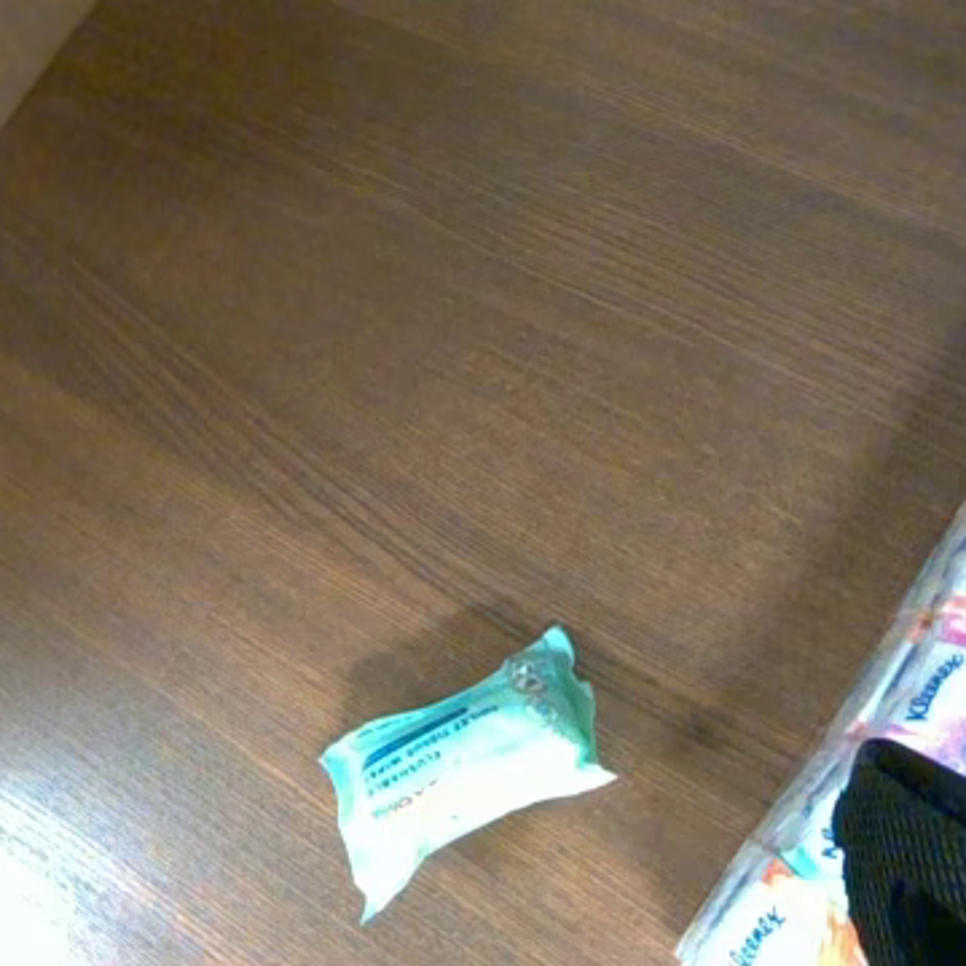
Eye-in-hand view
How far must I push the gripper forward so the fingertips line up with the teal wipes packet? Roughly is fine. Moving straight along its axis, the tool tip reaches the level of the teal wipes packet after 7 inches.
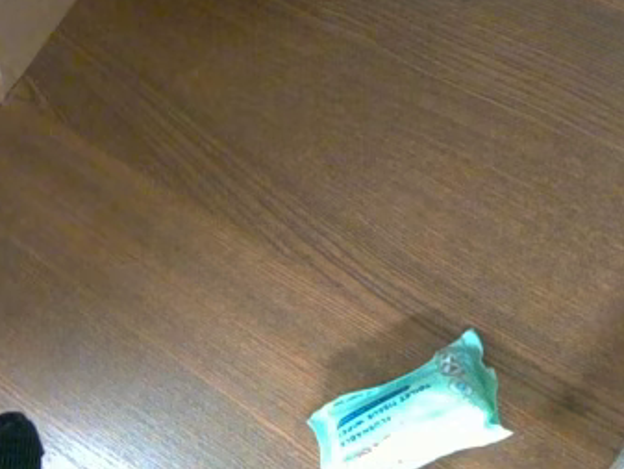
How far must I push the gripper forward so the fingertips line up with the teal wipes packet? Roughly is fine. Moving straight along its axis, the tool tip reaches the level of the teal wipes packet after 7 inches.
